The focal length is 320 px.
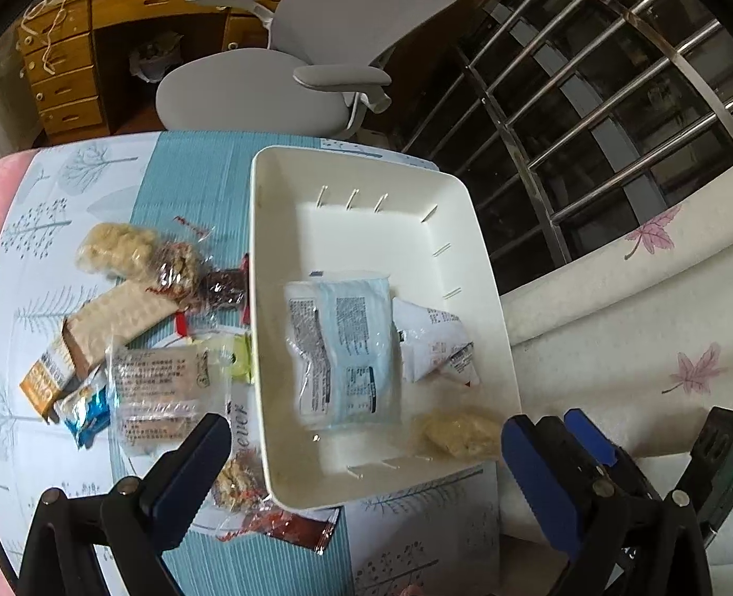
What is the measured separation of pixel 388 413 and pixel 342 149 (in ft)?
1.18

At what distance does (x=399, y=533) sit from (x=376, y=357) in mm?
199

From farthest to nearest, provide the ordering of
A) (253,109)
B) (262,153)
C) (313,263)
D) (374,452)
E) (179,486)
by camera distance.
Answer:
(253,109)
(313,263)
(374,452)
(262,153)
(179,486)

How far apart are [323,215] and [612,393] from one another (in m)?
0.38

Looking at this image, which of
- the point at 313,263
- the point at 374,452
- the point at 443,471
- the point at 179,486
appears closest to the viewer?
the point at 179,486

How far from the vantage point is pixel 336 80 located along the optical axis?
46.8 centimetres

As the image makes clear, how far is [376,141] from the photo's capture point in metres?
0.99

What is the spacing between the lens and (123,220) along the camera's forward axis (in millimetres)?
288

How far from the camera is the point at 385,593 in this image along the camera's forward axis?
0.818 feet

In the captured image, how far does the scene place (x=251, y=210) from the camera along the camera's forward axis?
0.830ft

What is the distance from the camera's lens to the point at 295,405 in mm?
261

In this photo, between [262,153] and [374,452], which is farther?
[374,452]

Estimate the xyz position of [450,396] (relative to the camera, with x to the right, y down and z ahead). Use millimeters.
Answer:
(98, 112, 355)

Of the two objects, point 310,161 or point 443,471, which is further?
point 310,161

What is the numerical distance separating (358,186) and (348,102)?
1.814 ft

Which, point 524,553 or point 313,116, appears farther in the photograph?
point 313,116

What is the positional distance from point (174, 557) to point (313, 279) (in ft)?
1.04

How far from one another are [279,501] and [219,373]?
118 millimetres

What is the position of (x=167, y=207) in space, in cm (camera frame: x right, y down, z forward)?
(-22.7, -10.9, 31.3)

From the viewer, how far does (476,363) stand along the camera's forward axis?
349mm

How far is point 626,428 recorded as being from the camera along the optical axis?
0.694 feet

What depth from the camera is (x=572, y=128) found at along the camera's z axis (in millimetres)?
416

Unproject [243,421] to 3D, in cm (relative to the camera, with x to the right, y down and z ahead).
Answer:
(-11.6, 11.4, 27.3)
